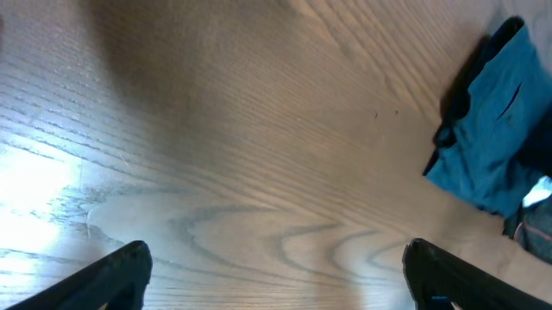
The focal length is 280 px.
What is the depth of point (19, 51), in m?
0.169
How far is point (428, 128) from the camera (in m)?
0.413
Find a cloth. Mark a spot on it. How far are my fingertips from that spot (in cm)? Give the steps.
Where the fingertips would meet: pixel (275, 254), depth: about 9.5 cm
Cloth: pixel (501, 104), depth: about 43.3 cm
Forward = object depth - fingertip depth = 43.3 - 9.5 = 33.8 cm
Right of the fingertips: about 35.0 cm
Down from the fingertips: about -11.4 cm
Distance = sqrt(forward^2 + right^2 + down^2) = sqrt(33.8^2 + 35.0^2 + (-11.4)^2) = 50.0 cm
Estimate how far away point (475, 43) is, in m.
0.415
